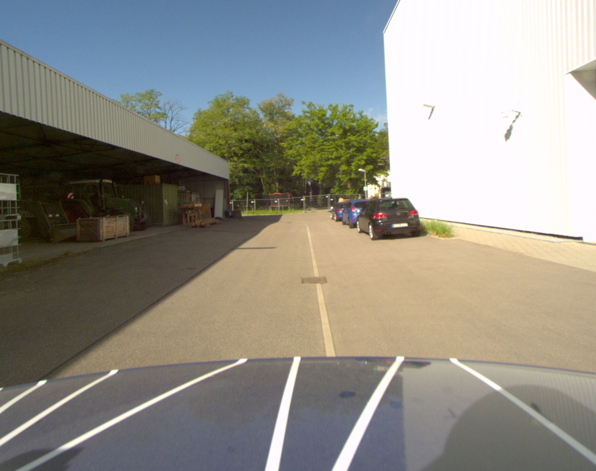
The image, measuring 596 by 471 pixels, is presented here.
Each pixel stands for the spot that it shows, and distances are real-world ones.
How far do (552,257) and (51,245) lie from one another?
16.7 meters

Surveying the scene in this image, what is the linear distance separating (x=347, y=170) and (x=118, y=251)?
31.3 m

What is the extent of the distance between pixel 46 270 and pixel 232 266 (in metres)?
4.74

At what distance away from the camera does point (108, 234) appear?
1271 cm

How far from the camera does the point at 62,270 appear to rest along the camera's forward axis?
8.04 m

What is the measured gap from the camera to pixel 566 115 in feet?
25.1

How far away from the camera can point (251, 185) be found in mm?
42909

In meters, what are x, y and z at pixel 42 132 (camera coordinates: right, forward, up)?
(-11.79, 13.59, 4.74)

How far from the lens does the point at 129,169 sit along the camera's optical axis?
26.3m

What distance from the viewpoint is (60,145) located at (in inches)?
599

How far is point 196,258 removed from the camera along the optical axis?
9258 millimetres

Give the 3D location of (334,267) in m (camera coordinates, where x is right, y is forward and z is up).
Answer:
(0.92, 7.88, -0.80)

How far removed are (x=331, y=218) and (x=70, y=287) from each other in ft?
68.5

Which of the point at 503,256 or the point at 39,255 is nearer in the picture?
the point at 503,256

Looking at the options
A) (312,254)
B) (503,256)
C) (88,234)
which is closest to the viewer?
(503,256)

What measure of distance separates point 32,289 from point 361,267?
7076mm

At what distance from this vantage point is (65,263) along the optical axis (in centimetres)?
885

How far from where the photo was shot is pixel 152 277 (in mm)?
6998

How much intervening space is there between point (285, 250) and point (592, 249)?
329 inches

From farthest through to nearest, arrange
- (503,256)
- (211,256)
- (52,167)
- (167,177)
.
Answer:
1. (167,177)
2. (52,167)
3. (211,256)
4. (503,256)

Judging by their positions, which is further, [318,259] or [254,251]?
[254,251]

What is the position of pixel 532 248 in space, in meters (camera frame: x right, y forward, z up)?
(6.27, 8.27, -0.33)
